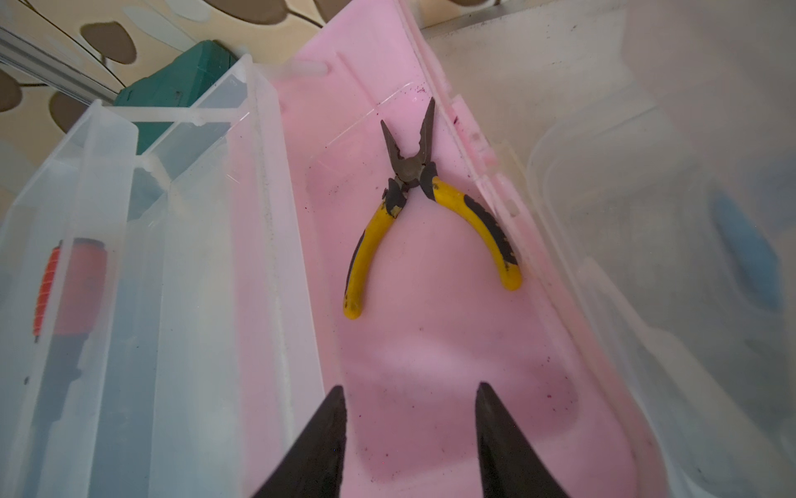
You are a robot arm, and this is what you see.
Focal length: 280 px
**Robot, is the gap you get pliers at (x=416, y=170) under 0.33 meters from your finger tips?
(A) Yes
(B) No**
A

